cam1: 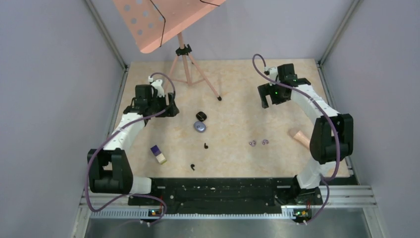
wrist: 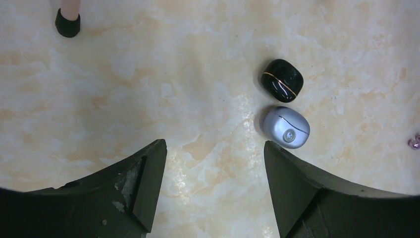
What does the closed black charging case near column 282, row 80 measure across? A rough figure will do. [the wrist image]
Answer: ~0.05 m.
